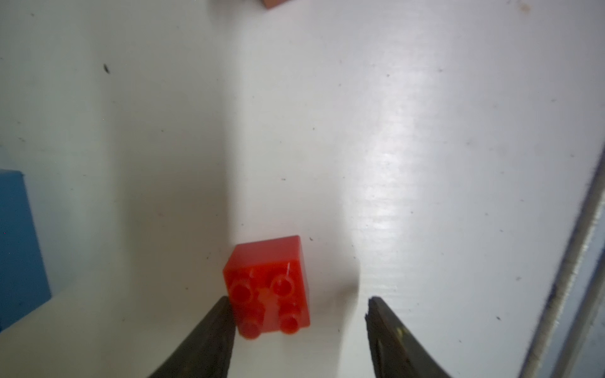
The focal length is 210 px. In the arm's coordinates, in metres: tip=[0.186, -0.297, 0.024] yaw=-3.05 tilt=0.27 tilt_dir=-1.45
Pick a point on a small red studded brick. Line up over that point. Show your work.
Small red studded brick: at (267, 287)
Spot straight below the gripper: (301, 307)
Error right in the image ≈ -0.014 m
Error up in the image ≈ 0.016 m
Image right, in the arm's axes = (cos(yaw), sin(yaw)) = (cos(-3.05), sin(-3.05)) = (-0.996, -0.091)
Image up, in the arm's axes = (-sin(yaw), cos(yaw)) = (0.091, -0.996)
Move = error right * image right + error up * image up = -0.014 * (-0.996, -0.091) + 0.016 * (0.091, -0.996) = (0.015, -0.015) m
Goal = tip + move = (0.186, -0.297) + (0.015, -0.015) = (0.201, -0.312) m
Length of the move = sqrt(0.015^2 + (-0.015)^2) = 0.021 m
Lined up already (within 0.02 m)? 0.021 >= 0.02, so no
